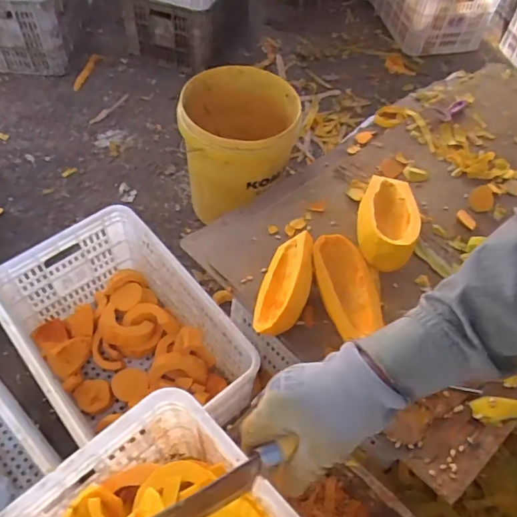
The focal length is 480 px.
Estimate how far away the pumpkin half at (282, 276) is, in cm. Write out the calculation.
Edge pixels: (304, 230), (269, 335)
Physical span ≈ 21.7 cm
Span in pixels = √((304 - 269)² + (335 - 230)²) = 111 px
Depth = focal length × physical span / span in pixels = 480 × 21.7 / 111 = 93.8 cm
